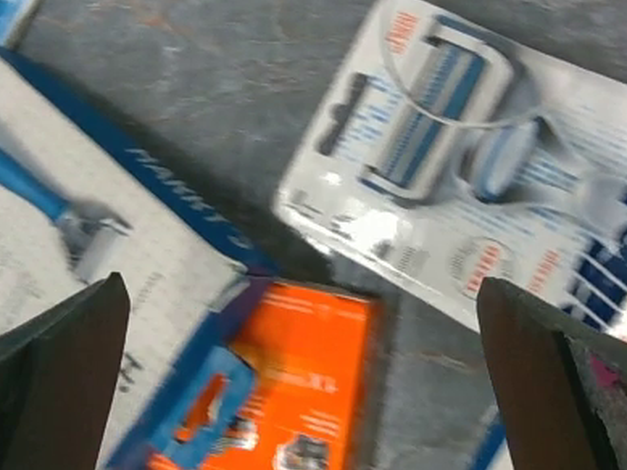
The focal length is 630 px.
Considering only the image's vertical axis, the way the Gillette blister pack at [555, 224] lies from the orange card at [266, 449] is up.
The Gillette blister pack at [555, 224], compared to the orange card at [266, 449], appears on the right side in the image.
